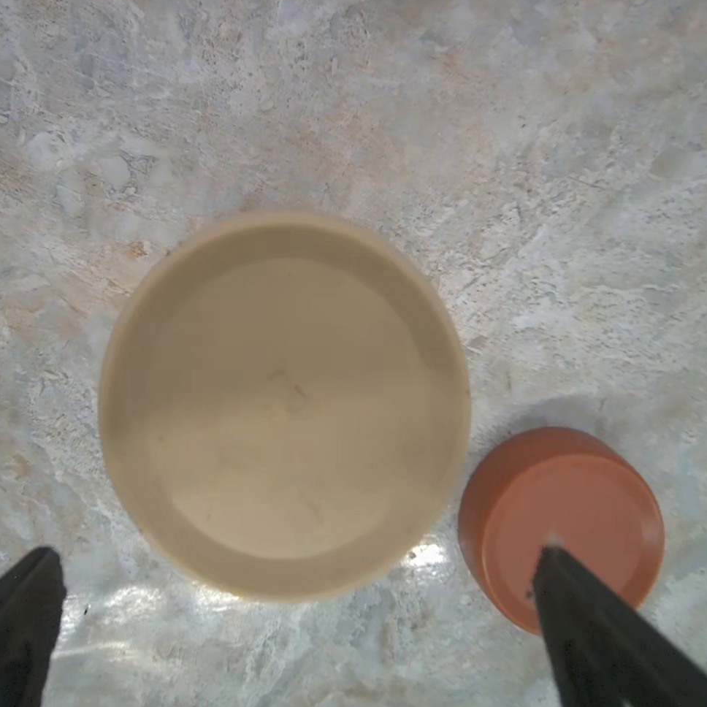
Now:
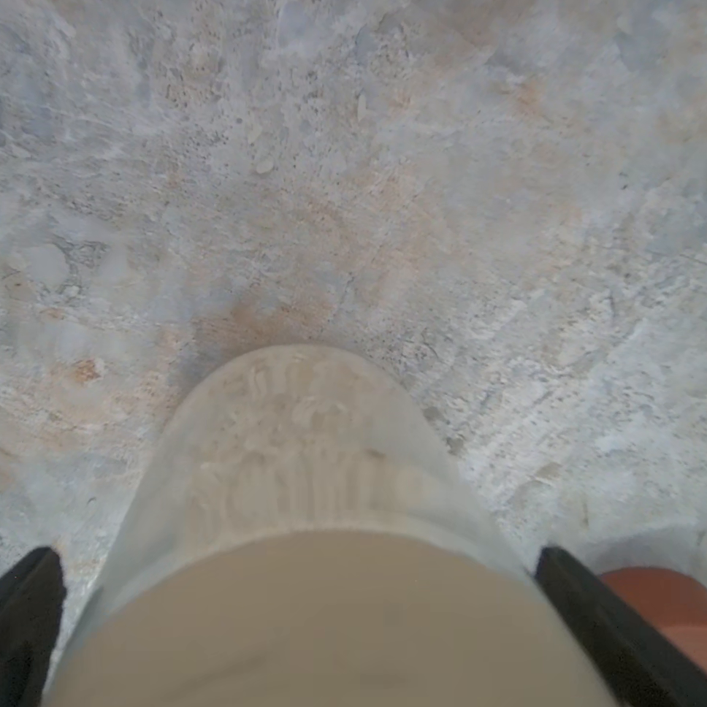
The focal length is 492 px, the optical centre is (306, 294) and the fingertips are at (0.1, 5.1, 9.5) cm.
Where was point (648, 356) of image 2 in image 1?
[549, 253]
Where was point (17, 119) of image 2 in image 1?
[102, 71]
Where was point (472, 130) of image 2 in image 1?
[412, 83]
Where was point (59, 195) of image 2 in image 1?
[126, 123]
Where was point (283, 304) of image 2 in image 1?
[278, 205]
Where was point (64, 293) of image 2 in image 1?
[125, 192]
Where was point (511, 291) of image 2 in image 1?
[443, 200]
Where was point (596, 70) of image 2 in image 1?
[497, 44]
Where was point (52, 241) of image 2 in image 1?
[119, 154]
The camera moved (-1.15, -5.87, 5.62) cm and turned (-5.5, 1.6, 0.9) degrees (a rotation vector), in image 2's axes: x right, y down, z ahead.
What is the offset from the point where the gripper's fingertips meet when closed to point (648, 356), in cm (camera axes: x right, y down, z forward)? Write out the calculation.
Match in image 1: (549, 253)
Lens distortion: small
Corrected for the turn = (549, 253) rotated by (5.5, -1.6, -0.9) degrees = (534, 202)
Disparity in y = 202 - 356 = -154 px
Pixels from centre = 202 - 294 = -92 px
Depth = (focal length * move down - pixels from centre * move ahead) / disparity = (492 * (-5.87) - (-92) * 5.62) / (-154) = (-2888.04 - (-517.04)) / (-154) = -2371 / (-154) = 15.4 cm
Right of the camera: about 10.8 cm
Down from the camera: about 1.8 cm
Offset = (right, down, depth) - fingertips = (10.8, 1.8, 15.4) - (0.1, 5.1, 9.5) = (10.7, -3.3, 5.9) cm
Between the fingers? no
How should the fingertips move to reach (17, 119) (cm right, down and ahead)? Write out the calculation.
Match in image 1: (102, 71)
Lens distortion: small, but non-square pixels can throw off triangulation
Depth: about 13.7 cm
Right of the camera: about -8.0 cm
Down from the camera: about -4.5 cm
Offset = (right, down, depth) - fingertips = (-8.0, -4.5, 13.7) - (0.1, 5.1, 9.5) = (-8.1, -9.6, 4.2) cm
Between the fingers? no
